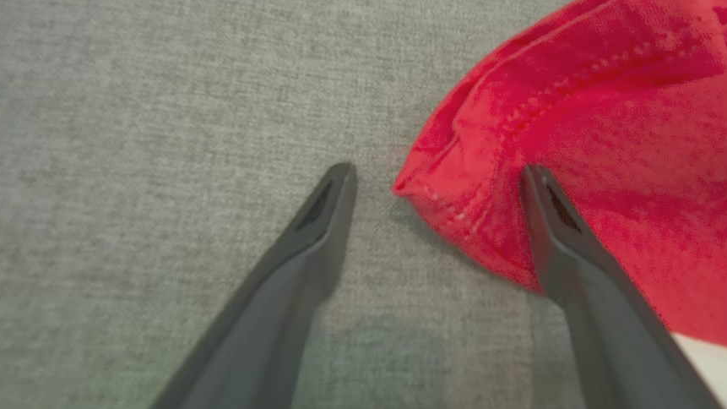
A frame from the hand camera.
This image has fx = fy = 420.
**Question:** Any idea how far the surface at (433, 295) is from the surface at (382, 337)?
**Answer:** 0.5 in

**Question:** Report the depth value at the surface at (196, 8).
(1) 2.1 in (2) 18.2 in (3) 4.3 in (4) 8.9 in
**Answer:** (3) 4.3 in

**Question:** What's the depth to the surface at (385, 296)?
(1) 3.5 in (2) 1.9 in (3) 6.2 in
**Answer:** (1) 3.5 in

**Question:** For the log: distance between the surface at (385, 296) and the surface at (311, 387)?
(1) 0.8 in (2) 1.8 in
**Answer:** (1) 0.8 in

